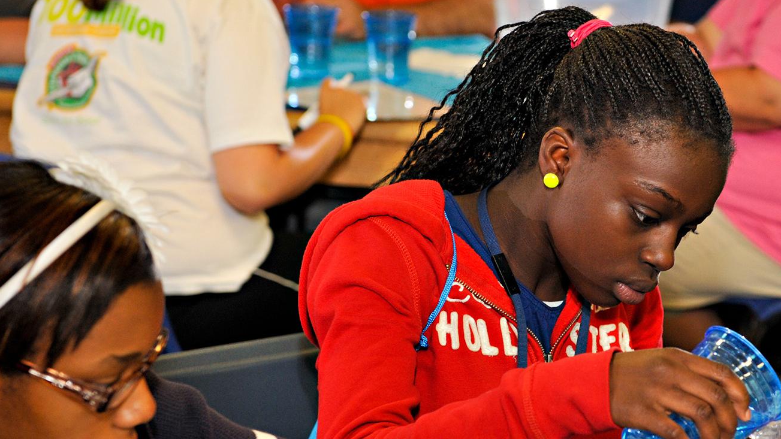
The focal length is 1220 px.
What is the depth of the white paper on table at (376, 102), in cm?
273.0
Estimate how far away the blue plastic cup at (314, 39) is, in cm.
307.6
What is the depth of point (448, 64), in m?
3.262
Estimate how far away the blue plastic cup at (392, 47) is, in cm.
296.5
